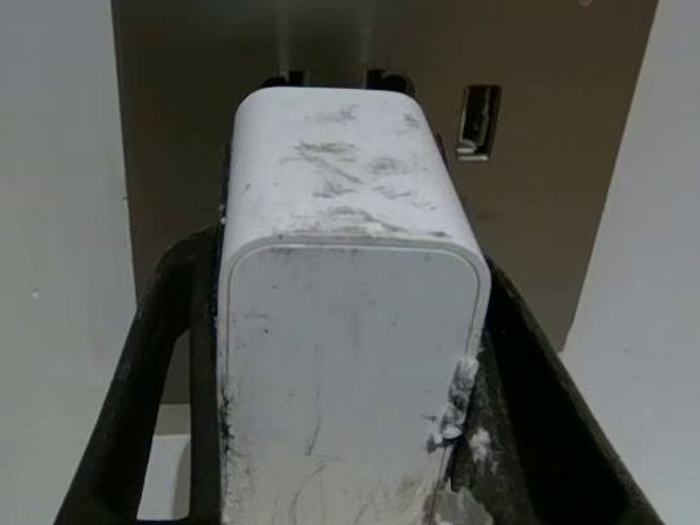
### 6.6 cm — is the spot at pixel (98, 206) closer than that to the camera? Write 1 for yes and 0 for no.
0

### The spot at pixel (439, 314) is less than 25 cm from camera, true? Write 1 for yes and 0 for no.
1

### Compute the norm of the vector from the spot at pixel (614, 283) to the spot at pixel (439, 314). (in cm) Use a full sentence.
The spot at pixel (439, 314) lies at a distance from the spot at pixel (614, 283) of about 9.6 cm.

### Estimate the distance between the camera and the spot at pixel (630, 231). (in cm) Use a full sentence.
Measured from the camera, the spot at pixel (630, 231) is 18.2 cm away.

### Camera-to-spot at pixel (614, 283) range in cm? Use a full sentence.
In camera coordinates, the spot at pixel (614, 283) has a depth of 18.8 cm.

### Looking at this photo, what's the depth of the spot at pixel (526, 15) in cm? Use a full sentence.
From where the picture was taken, the spot at pixel (526, 15) is about 14.8 cm away.

